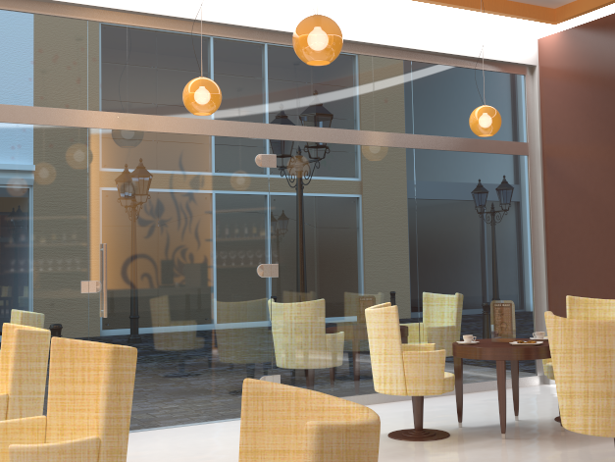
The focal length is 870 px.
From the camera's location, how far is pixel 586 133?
892 centimetres

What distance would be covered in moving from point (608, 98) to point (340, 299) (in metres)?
3.39

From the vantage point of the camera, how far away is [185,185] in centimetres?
756

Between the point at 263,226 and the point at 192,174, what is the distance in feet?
2.65

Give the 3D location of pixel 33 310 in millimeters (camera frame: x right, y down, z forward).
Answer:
(-2137, 619, 6900)

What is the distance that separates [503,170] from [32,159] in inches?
193

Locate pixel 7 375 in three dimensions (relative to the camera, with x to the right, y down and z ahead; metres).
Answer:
(-1.79, 0.86, 5.27)

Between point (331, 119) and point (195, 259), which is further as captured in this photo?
point (331, 119)

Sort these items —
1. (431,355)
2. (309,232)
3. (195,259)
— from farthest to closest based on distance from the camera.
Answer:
(309,232), (195,259), (431,355)

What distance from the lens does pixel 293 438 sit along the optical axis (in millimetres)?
2119

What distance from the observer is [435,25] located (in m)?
8.85

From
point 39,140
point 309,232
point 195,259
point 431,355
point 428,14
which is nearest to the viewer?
point 431,355

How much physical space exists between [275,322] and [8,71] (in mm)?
3097

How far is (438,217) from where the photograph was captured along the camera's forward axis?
349 inches

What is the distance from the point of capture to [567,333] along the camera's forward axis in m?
4.83

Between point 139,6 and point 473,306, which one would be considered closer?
point 139,6

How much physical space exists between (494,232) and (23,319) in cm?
486

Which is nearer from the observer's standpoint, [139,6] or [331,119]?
[139,6]

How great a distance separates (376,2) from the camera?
8.39 m

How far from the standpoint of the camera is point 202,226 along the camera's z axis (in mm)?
7613

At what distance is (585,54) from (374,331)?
4220 mm

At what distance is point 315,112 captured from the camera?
8212 mm

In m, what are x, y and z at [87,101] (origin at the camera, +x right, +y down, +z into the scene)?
(-1.80, -1.06, 7.18)
